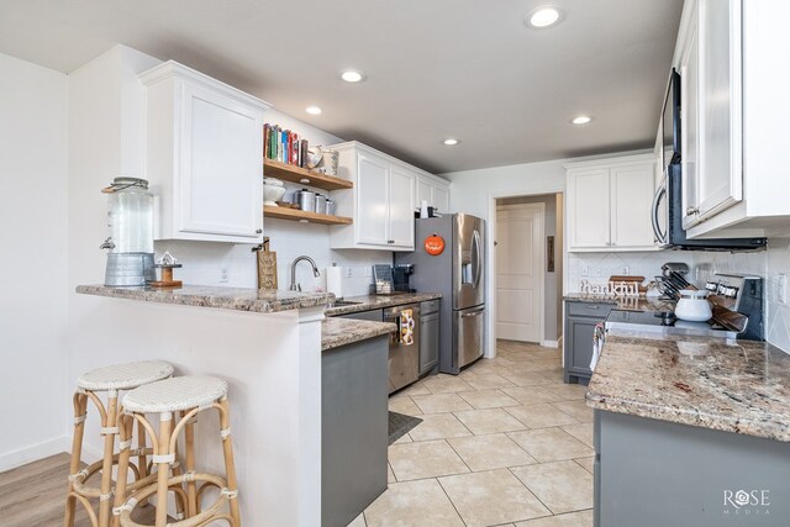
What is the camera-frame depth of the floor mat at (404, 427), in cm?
296.7
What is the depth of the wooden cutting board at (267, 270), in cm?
296.9
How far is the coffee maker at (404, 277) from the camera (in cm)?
450.0
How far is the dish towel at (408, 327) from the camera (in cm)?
365.2
